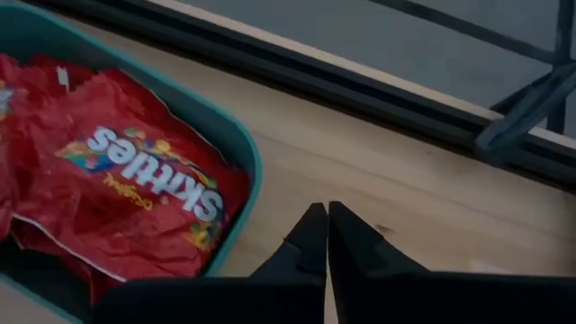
Operator: Give me the range from the camera to the spot at [432, 103]. (Unit: mm) A rough figure will do.
Robot: ~185 millimetres
Operator: Give me the range from the camera to the spot at [398, 146]. (Unit: mm) A rough figure will do.
Robot: ~193 millimetres
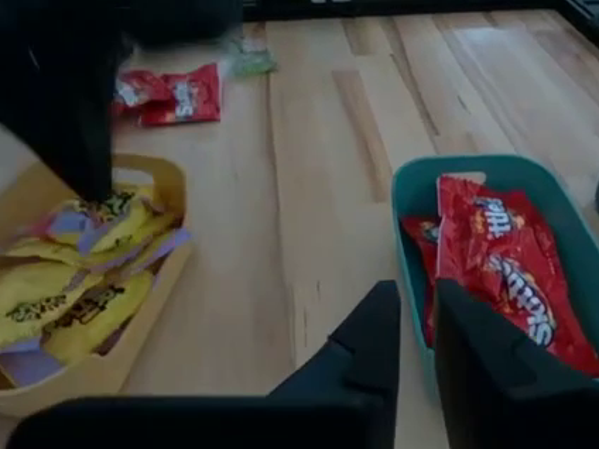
Operator: Give me the range from the camera to the spot at [519, 141]. (Unit: mm) A rough figure will do.
Robot: ~383 millimetres
Operator: Give me the range from the camera to the spot at [365, 277]. (Unit: mm) A rough figure will do.
Robot: ~297 millimetres
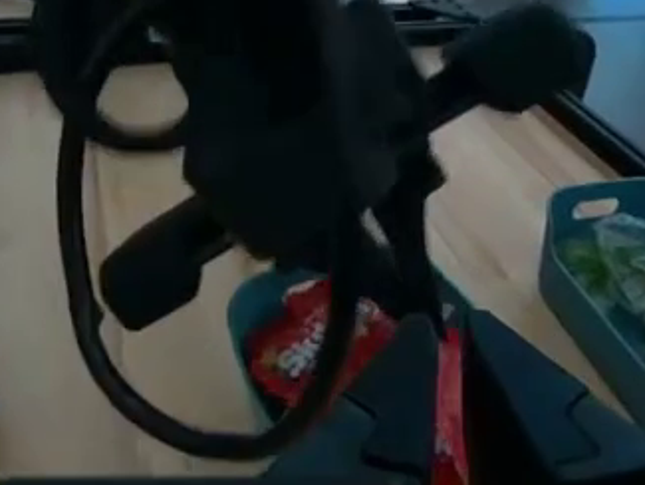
Operator: Give me the range from the camera to the spot at [324, 217]. (Unit: mm) A rough figure will do.
Robot: ~173 millimetres
Operator: Give me the range from the camera to the spot at [614, 249]. (Unit: mm) A rough figure will do.
Robot: ~356 millimetres
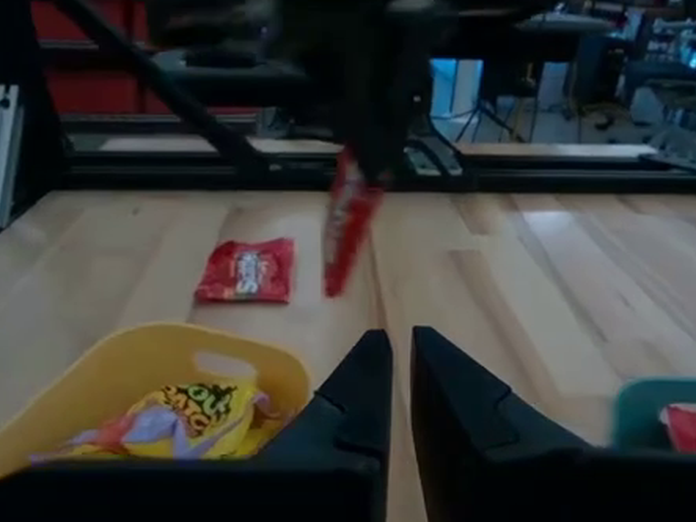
Operator: Give me the range from the camera to the spot at [616, 147]. (Unit: mm) A rough figure will do.
Robot: ~688 millimetres
Operator: Give me the range from the camera to the spot at [582, 403]. (Unit: mm) A rough figure will do.
Robot: ~291 millimetres
